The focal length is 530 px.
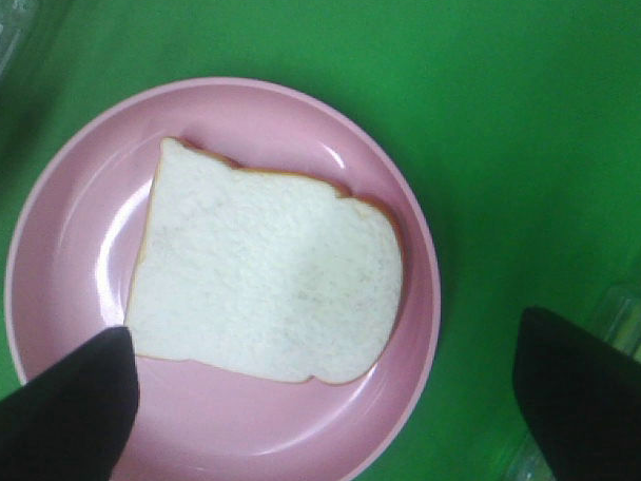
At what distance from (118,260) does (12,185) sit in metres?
0.071

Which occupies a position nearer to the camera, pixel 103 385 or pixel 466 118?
pixel 103 385

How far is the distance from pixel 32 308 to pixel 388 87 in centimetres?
20.9

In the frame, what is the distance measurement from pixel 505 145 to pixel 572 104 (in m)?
0.040

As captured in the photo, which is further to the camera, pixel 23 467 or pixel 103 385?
pixel 103 385

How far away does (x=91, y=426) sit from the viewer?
0.327 ft

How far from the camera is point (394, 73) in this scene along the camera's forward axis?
27.3cm

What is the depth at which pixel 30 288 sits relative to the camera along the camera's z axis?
0.842 ft

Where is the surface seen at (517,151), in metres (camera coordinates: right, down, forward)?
(0.103, -0.047, 0.276)

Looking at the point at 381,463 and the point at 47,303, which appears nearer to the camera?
the point at 47,303

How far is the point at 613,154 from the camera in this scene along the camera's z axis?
0.277 metres

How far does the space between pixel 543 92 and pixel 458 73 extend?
4.5cm

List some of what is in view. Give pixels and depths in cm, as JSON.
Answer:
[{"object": "slice", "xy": [268, 274], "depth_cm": 25.3}]

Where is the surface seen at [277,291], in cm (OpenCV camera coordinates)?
(-2.1, 2.5, 25.4)

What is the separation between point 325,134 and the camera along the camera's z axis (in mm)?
259

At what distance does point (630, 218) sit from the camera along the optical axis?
27.9 cm

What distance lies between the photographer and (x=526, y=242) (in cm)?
28.0

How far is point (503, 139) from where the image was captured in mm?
276
